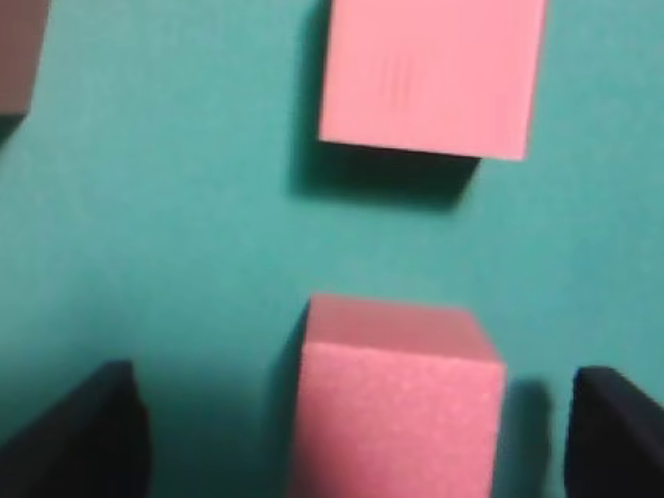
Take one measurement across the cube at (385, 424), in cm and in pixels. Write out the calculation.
Physical span ≈ 3.0 cm
Edge pixels: (296, 415), (495, 437)
Span in the image = √((495 - 296)² + (437 - 415)²) = 200 px
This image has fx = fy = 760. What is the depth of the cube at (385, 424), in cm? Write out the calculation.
Depth = focal length · physical span / span in the image = 760 · 3.0 / 200 = 11.4 cm
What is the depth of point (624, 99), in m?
0.14
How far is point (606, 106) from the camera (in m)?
0.14
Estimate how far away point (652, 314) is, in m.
0.15
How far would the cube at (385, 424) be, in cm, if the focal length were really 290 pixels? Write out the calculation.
Depth = focal length · physical span / span in the image = 290 · 3.0 / 200 = 4.3 cm
